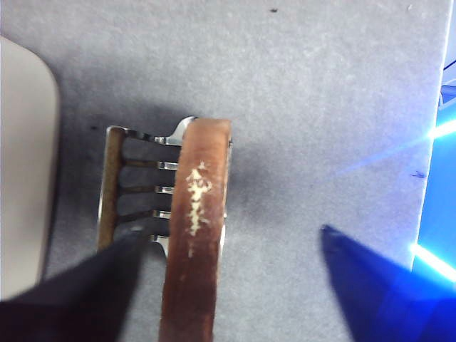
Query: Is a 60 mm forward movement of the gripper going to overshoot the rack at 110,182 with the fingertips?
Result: no
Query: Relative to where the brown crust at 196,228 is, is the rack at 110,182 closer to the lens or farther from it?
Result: farther
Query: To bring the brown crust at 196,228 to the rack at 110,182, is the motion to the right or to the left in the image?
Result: left
